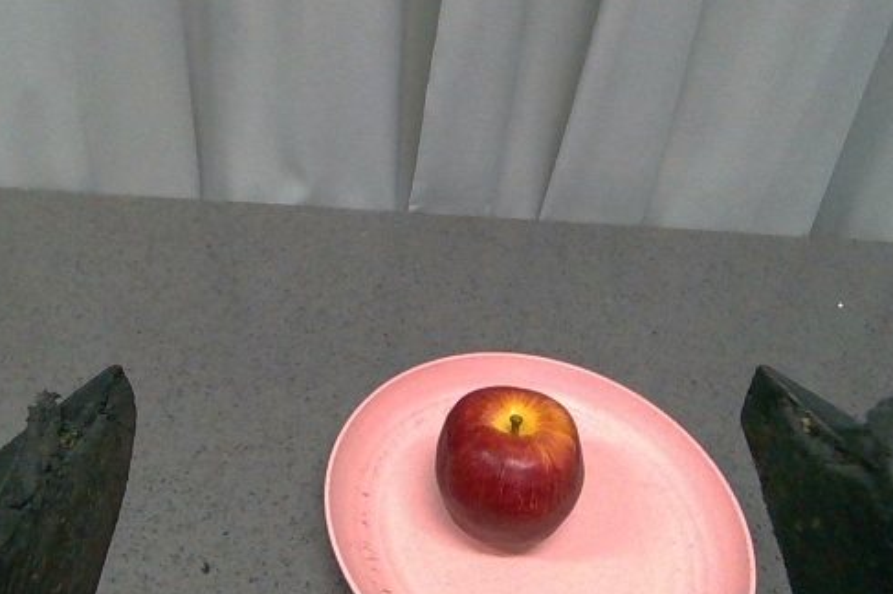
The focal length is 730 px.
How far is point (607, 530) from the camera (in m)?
0.406
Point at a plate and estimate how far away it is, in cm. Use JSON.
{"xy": [640, 593], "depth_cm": 37.5}
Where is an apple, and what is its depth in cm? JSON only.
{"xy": [508, 466], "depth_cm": 35.5}
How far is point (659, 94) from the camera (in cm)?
62.8
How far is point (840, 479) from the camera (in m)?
0.080
